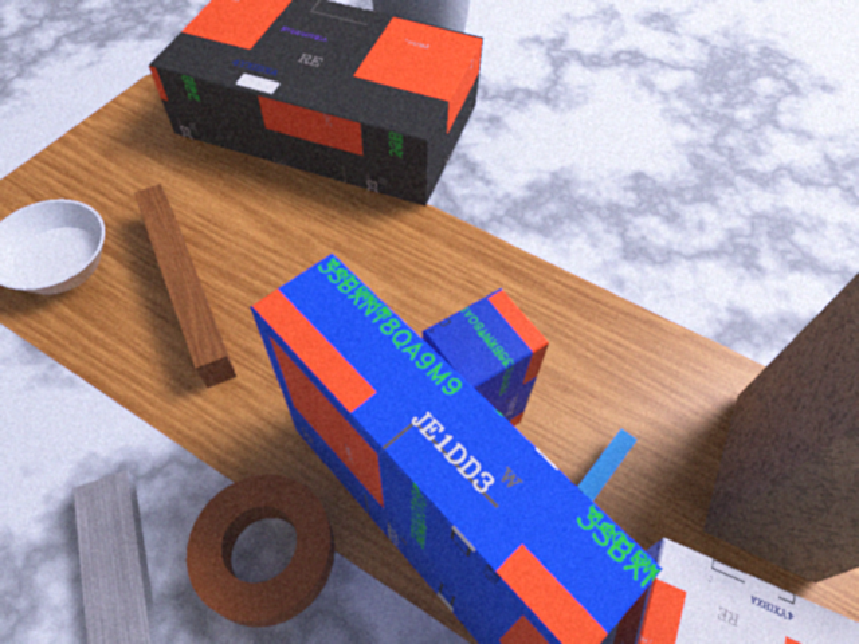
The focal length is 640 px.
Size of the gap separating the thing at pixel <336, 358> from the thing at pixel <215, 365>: 46 millimetres
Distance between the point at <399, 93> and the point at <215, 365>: 192 millimetres
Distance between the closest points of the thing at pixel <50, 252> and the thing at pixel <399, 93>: 87 millimetres
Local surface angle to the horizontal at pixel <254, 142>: 90 deg
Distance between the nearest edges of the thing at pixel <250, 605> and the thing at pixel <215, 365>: 62 millimetres
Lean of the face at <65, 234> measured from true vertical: 88 deg
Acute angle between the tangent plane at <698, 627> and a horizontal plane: 0 deg
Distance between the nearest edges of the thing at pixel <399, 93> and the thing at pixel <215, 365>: 60 millimetres
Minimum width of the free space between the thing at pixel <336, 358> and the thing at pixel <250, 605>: 15 millimetres
